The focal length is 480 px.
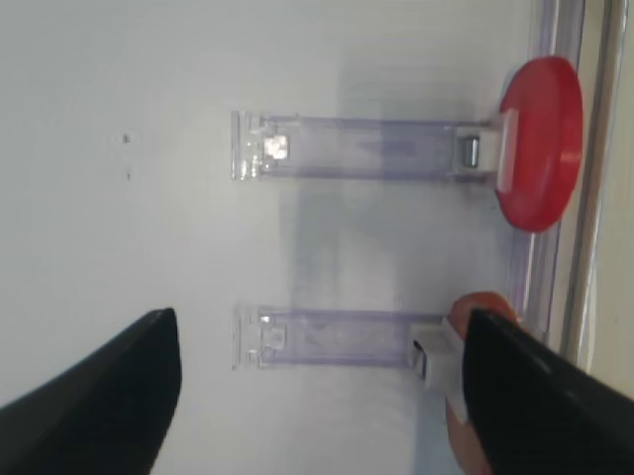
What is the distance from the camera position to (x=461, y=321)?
262mm

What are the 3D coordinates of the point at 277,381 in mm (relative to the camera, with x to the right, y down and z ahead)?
(-25, 105, 306)

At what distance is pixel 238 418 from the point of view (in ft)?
1.018

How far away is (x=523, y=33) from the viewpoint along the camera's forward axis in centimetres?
27.2

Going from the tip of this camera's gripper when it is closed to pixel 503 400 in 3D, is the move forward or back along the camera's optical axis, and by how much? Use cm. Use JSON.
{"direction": "back", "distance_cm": 2.4}

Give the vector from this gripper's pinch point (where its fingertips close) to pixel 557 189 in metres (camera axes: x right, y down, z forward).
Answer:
(0.102, -0.039, 0.089)

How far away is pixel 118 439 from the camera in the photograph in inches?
3.43

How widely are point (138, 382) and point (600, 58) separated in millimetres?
287

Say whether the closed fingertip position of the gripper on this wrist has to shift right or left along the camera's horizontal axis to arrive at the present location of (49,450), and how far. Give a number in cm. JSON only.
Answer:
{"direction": "left", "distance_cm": 3.7}

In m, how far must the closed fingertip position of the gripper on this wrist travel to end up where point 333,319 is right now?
0.182

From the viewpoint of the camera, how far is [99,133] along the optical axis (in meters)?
0.282

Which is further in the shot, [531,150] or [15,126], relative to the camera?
[15,126]

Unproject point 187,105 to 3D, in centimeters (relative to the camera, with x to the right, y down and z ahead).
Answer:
(-7.5, -6.3, 27.9)

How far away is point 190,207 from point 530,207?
0.185m

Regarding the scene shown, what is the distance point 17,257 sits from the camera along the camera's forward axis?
294 mm

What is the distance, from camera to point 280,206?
28.8 cm

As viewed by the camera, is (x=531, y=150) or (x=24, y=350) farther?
(x=24, y=350)

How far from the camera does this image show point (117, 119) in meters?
0.281

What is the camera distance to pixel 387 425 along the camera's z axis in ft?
1.021

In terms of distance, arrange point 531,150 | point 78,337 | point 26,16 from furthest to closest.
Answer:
point 78,337
point 26,16
point 531,150

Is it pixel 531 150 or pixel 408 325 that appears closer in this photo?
pixel 531 150

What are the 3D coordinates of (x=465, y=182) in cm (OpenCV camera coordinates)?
(8.7, -1.9, 28.7)

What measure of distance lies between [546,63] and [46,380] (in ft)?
1.095

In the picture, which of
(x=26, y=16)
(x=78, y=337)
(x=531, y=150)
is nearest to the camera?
(x=531, y=150)

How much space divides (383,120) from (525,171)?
3.41 inches

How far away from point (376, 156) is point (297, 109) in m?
0.054

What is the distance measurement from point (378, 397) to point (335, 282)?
8.0 cm
